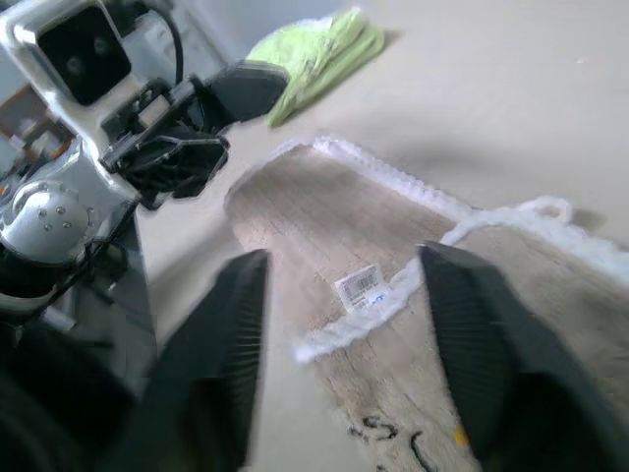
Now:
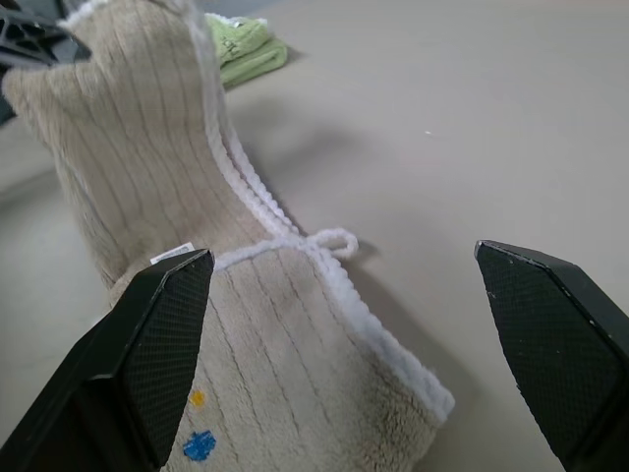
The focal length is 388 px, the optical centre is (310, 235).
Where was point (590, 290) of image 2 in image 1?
on the gripper
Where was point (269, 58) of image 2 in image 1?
[369, 45]
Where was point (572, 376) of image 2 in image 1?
on the gripper
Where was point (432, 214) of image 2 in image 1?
[615, 152]
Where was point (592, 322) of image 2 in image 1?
on the gripper
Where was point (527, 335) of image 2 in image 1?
on the gripper
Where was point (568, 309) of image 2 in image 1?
on the gripper
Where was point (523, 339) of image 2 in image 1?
on the gripper
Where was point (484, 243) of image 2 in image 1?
on the gripper
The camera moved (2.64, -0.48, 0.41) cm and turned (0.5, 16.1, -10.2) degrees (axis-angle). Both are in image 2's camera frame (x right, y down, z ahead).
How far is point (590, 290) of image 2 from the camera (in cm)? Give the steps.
Match in image 1: it moves with the camera, so can't triangulate
Depth ≈ 6.8 cm
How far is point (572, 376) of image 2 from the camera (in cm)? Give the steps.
Match in image 1: it moves with the camera, so can't triangulate
Depth ≈ 6.6 cm
